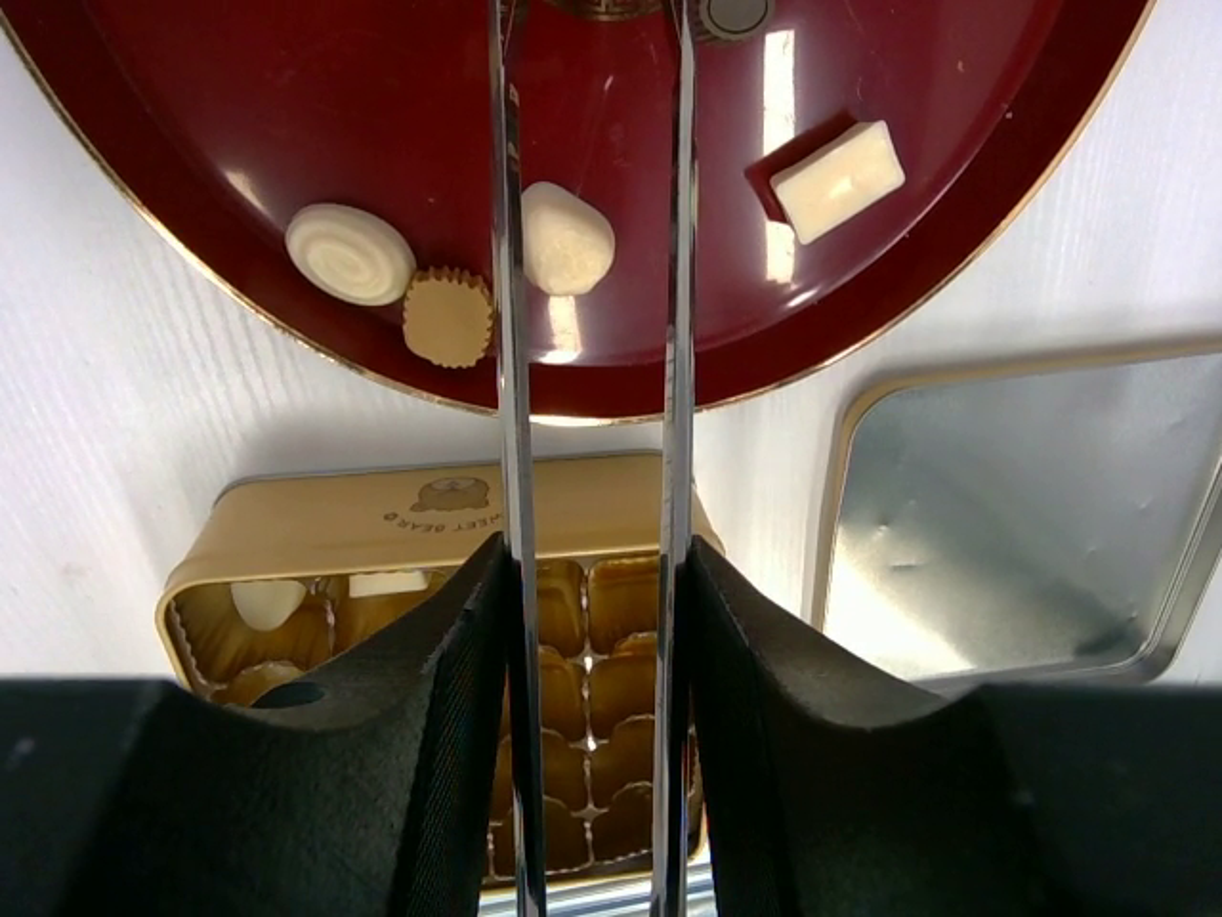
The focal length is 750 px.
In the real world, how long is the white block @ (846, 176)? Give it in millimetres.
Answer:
36 millimetres.
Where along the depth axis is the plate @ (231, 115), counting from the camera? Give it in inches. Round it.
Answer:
8 inches.
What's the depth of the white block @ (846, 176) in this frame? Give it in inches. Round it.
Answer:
9 inches.
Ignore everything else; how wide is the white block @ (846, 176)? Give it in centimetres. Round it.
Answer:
2 centimetres.
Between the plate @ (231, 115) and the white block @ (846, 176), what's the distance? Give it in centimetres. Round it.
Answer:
18 centimetres.
